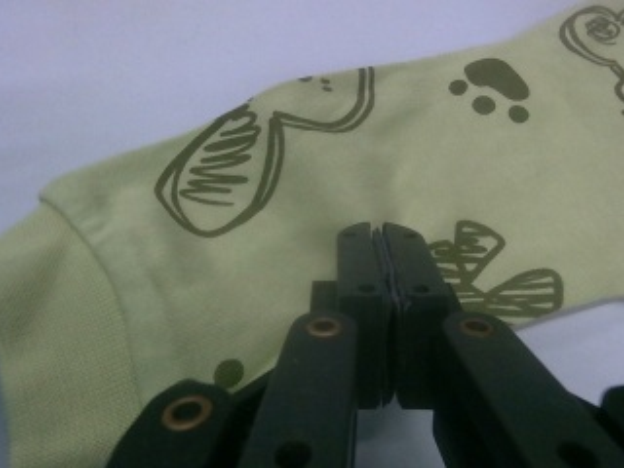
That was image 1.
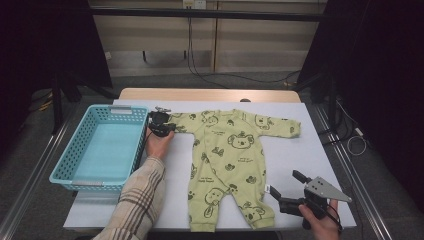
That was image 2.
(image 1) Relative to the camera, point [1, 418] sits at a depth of 8.1 centimeters.
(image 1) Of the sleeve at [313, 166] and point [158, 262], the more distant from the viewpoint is the sleeve at [313, 166].
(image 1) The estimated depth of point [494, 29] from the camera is 16.9 centimeters.
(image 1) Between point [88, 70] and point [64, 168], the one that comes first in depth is point [64, 168].
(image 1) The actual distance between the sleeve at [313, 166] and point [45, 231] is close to 6.4 centimeters.
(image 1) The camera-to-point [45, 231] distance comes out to 9.5 centimeters.
